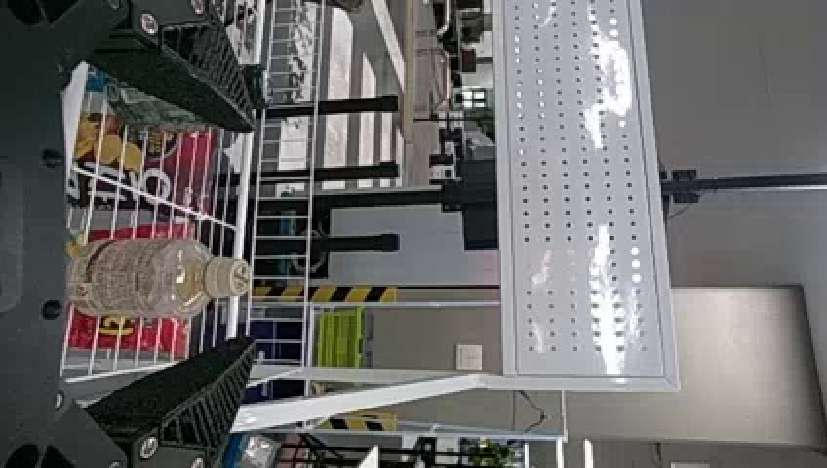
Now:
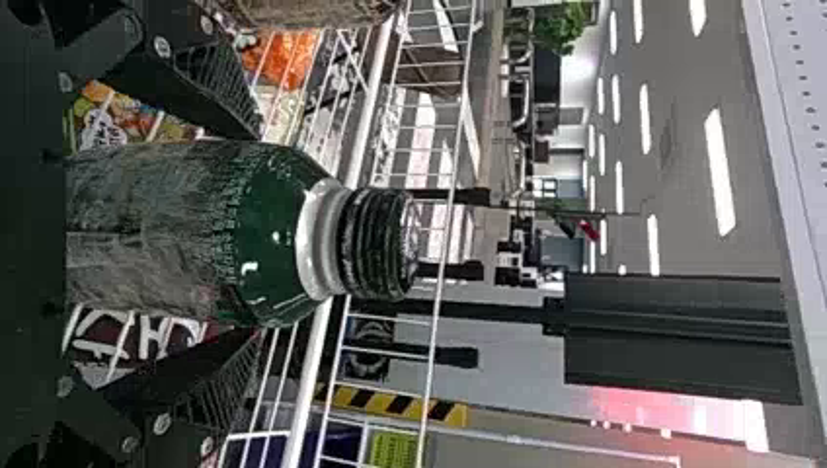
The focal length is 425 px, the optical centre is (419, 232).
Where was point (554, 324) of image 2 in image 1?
[451, 202]
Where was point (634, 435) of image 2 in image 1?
hidden
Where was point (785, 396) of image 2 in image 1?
hidden
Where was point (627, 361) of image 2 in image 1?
hidden
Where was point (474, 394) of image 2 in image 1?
[403, 277]
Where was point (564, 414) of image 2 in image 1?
[480, 283]
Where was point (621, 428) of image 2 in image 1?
hidden
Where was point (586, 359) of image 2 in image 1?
[481, 228]
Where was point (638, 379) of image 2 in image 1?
hidden
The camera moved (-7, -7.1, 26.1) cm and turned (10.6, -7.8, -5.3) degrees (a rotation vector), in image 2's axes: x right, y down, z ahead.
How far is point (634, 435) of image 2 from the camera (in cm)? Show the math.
In image 1: hidden, so can't triangulate
Depth by eye: about 165.8 cm
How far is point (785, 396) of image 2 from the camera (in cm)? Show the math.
In image 1: hidden, so can't triangulate
Depth by eye: about 108.8 cm
